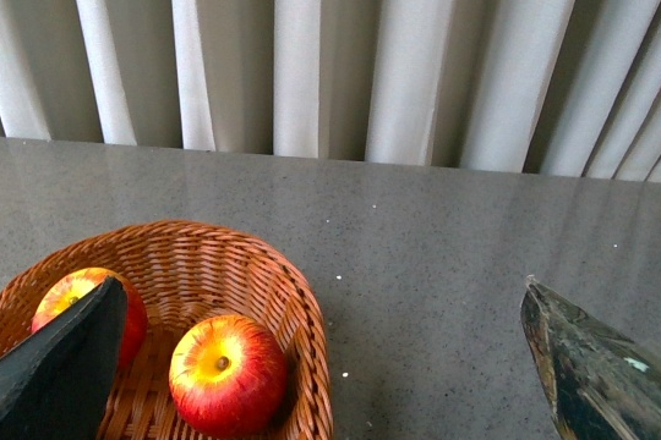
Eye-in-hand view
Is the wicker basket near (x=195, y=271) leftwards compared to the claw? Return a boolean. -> true
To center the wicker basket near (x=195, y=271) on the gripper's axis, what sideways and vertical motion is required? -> The gripper should go 7.6 centimeters to the left and 19.5 centimeters down.
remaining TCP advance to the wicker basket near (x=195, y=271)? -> 24.6 centimeters from the fingertips.
